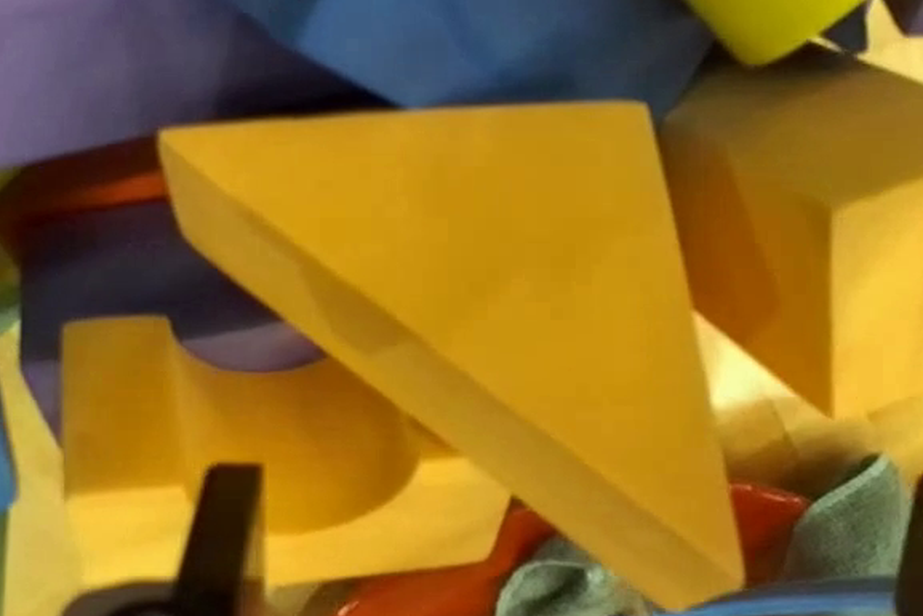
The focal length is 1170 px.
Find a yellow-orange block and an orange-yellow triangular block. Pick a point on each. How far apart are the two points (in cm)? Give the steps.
Yellow-orange block: pixel (858, 186), depth ≈ 16.4 cm
Orange-yellow triangular block: pixel (453, 234), depth ≈ 16.4 cm
Gap in the image plane ≈ 5.7 cm
Depth gap = 16.4 − 16.4 = 0.0 cm
Total distance = √(gap in the image plane² + depth gap²) = √(5.7² + 0.0²) = 5.7 cm
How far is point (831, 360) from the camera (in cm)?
17.3
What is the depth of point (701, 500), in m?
0.153
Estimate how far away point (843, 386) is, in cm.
17.6
